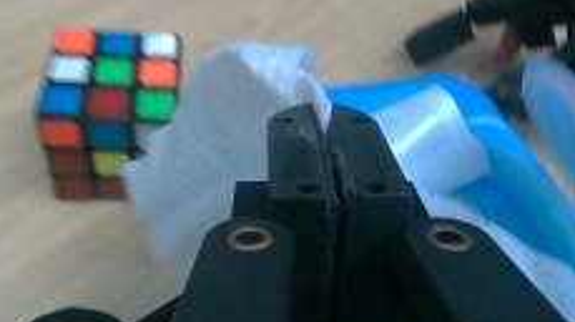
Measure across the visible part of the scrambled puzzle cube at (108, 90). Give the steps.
Real size ≈ 7.5 cm
Endpoints: (102, 197), (112, 31)
Size in the image = √((112 - 102)² + (197 - 31)²) = 166 px
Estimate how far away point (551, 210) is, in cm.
19.3
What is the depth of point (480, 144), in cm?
19.7
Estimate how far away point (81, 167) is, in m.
0.23
